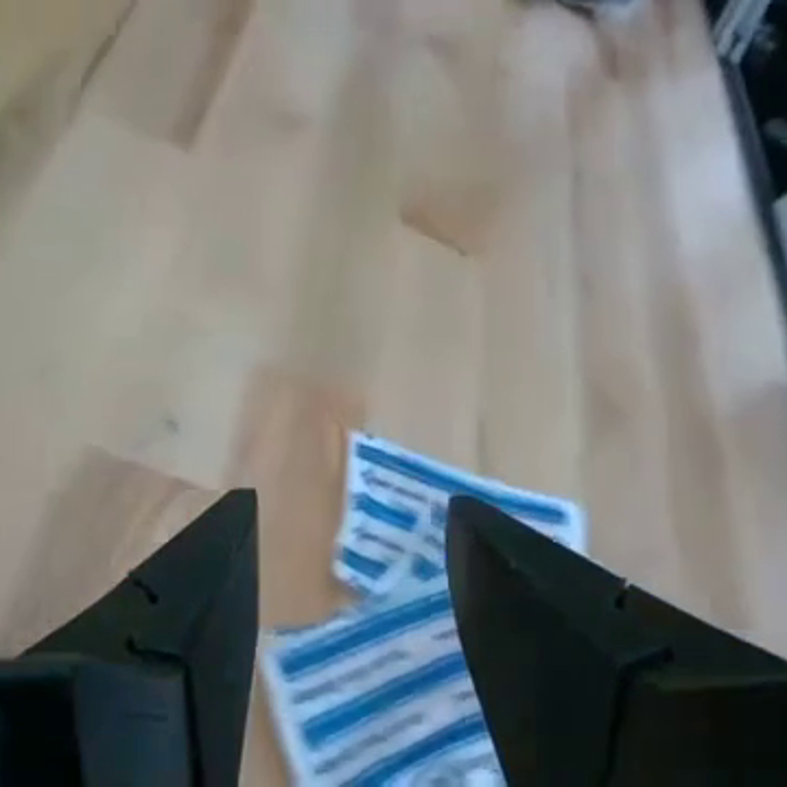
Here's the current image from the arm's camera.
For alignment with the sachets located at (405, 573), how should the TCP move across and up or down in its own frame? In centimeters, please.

Right by 2.2 centimeters, then down by 6.7 centimeters.

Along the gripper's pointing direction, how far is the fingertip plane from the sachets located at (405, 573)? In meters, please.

Roughly 0.087 meters.

